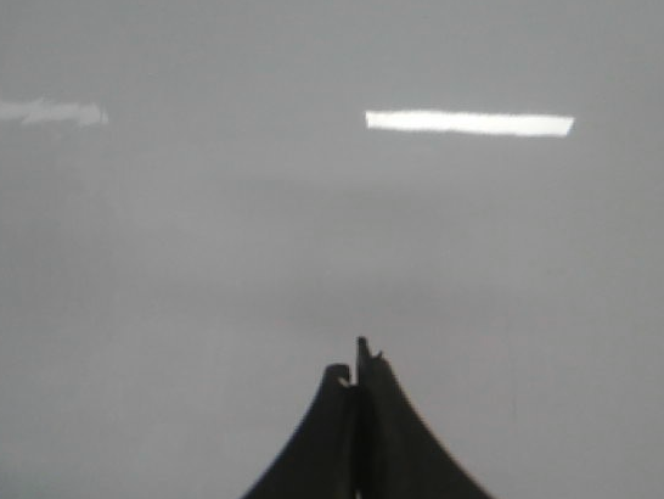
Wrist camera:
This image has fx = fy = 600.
Depth order question: does pixel (x=344, y=388) come after pixel (x=581, y=466) going away from the camera?

No

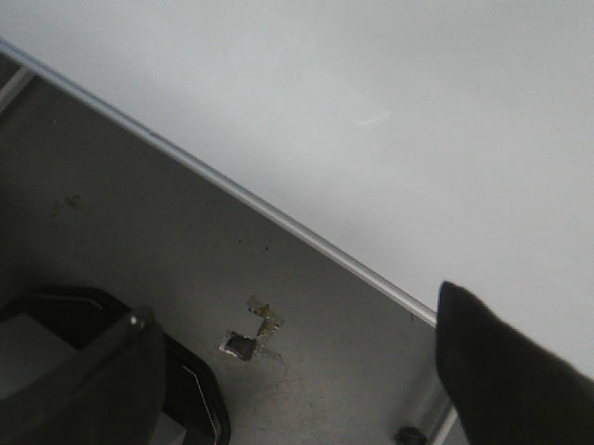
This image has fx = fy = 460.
Depth order question: does pixel (x=579, y=225) come after pixel (x=375, y=430) going away from the camera?

No

